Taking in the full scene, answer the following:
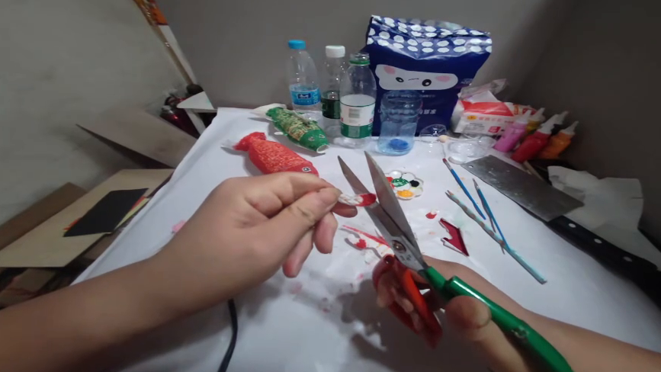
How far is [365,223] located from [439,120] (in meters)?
0.331

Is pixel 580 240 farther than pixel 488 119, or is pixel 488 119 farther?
pixel 488 119

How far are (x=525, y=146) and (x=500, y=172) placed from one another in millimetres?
83

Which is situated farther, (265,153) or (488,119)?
(488,119)

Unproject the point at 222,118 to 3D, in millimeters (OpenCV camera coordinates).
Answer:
(-275, -231, 608)

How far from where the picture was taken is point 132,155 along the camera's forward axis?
5.945ft

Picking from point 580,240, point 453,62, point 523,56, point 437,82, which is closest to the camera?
point 580,240

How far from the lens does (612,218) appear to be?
0.311 meters

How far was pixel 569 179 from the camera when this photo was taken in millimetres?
340

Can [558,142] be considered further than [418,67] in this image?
Yes

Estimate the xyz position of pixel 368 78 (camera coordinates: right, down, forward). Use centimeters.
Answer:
(6.1, -23.5, 35.7)

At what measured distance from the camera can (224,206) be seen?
130mm

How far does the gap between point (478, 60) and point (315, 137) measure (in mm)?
330

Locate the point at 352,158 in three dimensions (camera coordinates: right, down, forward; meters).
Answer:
(0.042, -0.070, 0.459)

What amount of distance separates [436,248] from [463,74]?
36.7cm

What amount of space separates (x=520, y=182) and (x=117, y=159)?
219.7cm

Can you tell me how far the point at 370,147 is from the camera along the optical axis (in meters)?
0.479

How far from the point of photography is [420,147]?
18.23 inches

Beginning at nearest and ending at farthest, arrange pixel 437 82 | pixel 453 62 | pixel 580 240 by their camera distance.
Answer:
pixel 580 240
pixel 453 62
pixel 437 82

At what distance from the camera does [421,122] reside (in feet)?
1.523

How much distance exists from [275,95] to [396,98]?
1.181ft

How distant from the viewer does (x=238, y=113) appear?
59.6cm

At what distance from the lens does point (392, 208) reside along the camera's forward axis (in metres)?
0.155
